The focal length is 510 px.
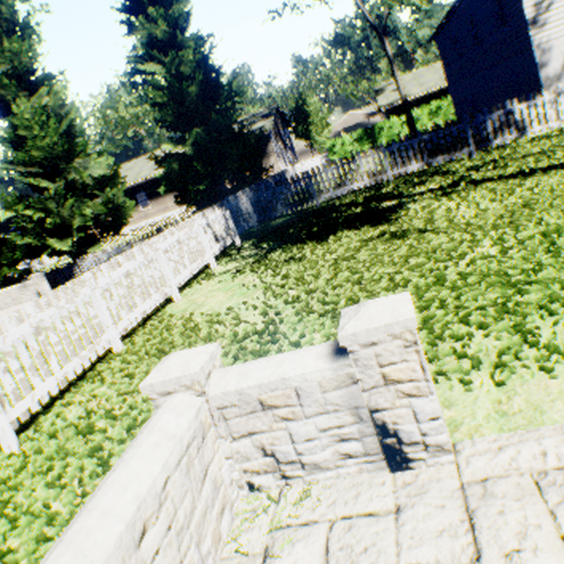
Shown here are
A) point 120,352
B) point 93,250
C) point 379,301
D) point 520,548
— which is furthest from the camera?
point 93,250

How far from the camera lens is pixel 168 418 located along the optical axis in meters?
3.02

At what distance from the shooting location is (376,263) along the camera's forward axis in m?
7.96

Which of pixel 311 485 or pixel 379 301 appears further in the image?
pixel 311 485

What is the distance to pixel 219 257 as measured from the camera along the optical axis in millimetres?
14130

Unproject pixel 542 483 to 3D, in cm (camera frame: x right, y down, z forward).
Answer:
(136, 105, 275)

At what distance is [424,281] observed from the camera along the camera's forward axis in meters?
6.37

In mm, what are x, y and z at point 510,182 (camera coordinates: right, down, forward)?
(4571, -2011, 10424)

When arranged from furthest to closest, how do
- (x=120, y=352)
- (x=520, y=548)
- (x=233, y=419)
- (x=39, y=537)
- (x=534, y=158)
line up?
(x=534, y=158)
(x=120, y=352)
(x=39, y=537)
(x=233, y=419)
(x=520, y=548)

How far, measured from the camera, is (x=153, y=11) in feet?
68.0

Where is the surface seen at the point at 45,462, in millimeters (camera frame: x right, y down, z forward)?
(-2393, 1819, 5069)

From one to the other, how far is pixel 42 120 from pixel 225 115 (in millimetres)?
8029

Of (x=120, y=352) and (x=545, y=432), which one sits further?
(x=120, y=352)

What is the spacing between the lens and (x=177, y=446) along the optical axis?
282cm

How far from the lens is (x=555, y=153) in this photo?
38.9 feet

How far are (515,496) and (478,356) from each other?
5.25 feet

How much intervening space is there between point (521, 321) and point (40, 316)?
5.80 meters

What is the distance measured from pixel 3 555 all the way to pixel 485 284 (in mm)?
5121

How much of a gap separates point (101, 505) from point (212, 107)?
22.0 metres

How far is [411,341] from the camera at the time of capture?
2.94 m

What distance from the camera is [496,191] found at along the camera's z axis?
10.1m

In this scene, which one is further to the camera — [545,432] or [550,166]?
[550,166]

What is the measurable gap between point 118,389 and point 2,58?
20.2 meters
